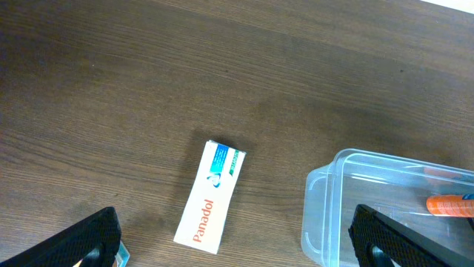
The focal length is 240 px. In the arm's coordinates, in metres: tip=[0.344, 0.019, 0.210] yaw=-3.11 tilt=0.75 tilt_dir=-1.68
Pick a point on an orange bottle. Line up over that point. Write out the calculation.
Orange bottle: pixel (455, 206)
Spot straight below the gripper: (215, 209)
Error right in the picture ≈ 0.304 m
Error up in the picture ≈ 0.005 m
Picture right, in the arm's axes = (cos(yaw), sin(yaw)) = (cos(-3.11), sin(-3.11)) = (-1.000, -0.032)
Picture up, in the arm's axes = (-sin(yaw), cos(yaw)) = (0.032, -1.000)
Move = error right * picture right + error up * picture up = 0.304 * (-1.000, -0.032) + 0.005 * (0.032, -1.000) = (-0.304, -0.015) m
New position = tip + move = (0.344, 0.019) + (-0.304, -0.015) = (0.040, 0.004) m
Length of the move = sqrt((-0.304)^2 + (-0.015)^2) = 0.304 m
Lined up before moving (within 0.02 m)? 0.304 >= 0.02, so no
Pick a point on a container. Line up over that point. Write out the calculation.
Container: pixel (386, 182)
Spot straight below the gripper: (215, 209)
Error right in the picture ≈ 0.246 m
Error up in the picture ≈ 0.038 m
Picture right, in the arm's axes = (cos(yaw), sin(yaw)) = (cos(-3.11), sin(-3.11)) = (-1.000, -0.032)
Picture up, in the arm's axes = (-sin(yaw), cos(yaw)) = (0.032, -1.000)
Move = error right * picture right + error up * picture up = 0.246 * (-1.000, -0.032) + 0.038 * (0.032, -1.000) = (-0.245, -0.046) m
New position = tip + move = (0.344, 0.019) + (-0.245, -0.046) = (0.099, -0.027) m
Length of the move = sqrt((-0.245)^2 + (-0.046)^2) = 0.249 m
Lined up before moving (within 0.02 m)? 0.249 >= 0.02, so no
